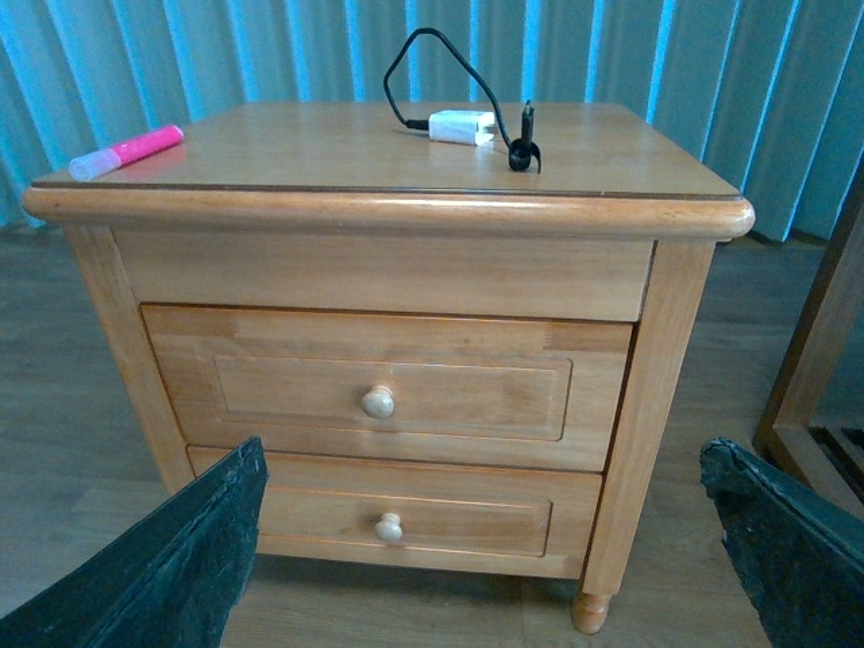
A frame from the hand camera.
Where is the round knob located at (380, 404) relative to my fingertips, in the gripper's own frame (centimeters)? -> The gripper should go 5.0 cm to the left, 18.9 cm down and 25.7 cm forward.
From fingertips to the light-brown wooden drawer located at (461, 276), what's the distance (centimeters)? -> My estimate: 27.7 cm.
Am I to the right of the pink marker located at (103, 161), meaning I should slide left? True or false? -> true
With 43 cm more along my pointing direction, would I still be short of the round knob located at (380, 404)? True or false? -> false
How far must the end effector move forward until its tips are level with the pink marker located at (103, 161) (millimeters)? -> 316 mm.
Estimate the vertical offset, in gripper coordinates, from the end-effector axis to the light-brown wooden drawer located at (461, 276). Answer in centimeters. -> It's 8.3 cm down in the gripper's frame.
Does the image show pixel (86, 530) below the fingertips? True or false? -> True.
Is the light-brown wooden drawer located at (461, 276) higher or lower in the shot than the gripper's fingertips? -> The light-brown wooden drawer located at (461, 276) is higher in the shot.
